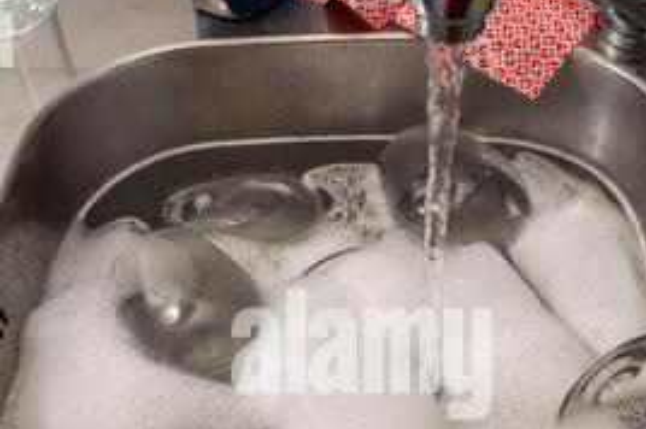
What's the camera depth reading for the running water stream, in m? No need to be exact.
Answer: 0.57
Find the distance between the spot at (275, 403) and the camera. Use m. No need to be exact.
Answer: 0.60
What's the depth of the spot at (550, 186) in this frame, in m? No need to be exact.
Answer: 0.68
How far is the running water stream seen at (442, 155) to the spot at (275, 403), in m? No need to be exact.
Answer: 0.13
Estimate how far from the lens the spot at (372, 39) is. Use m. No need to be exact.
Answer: 0.67
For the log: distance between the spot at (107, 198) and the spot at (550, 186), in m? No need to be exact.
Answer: 0.23
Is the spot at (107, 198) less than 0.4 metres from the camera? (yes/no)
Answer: no
